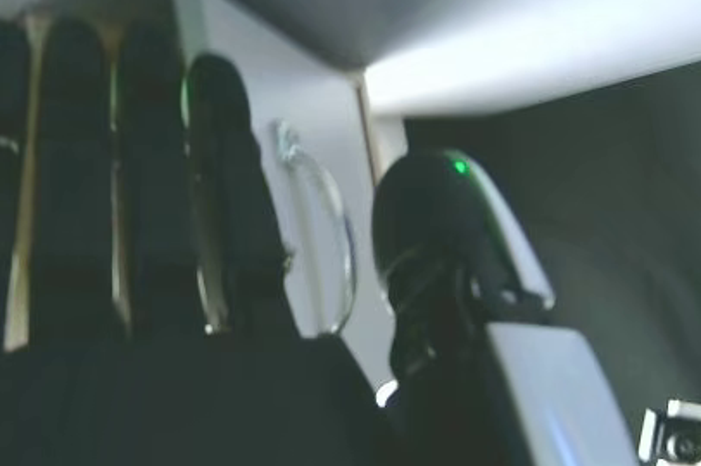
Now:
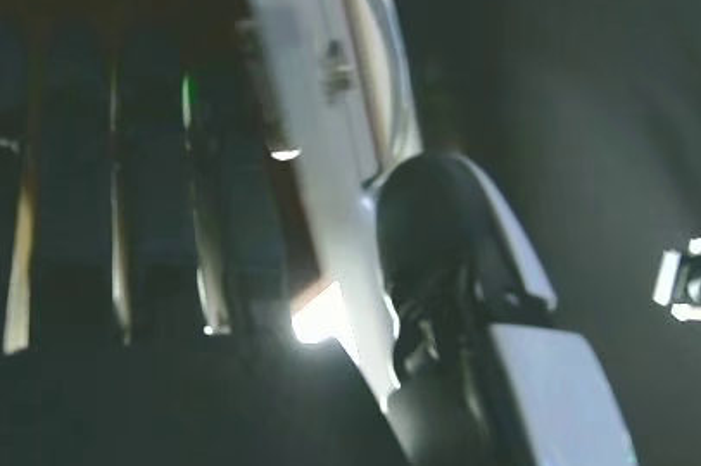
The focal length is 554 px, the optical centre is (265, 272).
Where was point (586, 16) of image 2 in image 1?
[583, 196]
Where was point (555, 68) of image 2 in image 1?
[556, 238]
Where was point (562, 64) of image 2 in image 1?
[562, 235]
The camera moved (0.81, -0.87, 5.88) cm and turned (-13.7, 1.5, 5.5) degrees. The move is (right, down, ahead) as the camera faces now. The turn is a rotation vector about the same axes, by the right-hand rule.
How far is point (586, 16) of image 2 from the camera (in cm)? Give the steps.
Same point in image 1: (583, 196)
Lens distortion: too large to triangulate
Depth ≈ 71.7 cm
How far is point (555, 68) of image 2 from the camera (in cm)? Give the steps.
Same point in image 1: (556, 238)
Lens distortion: too large to triangulate
Depth ≈ 76.6 cm
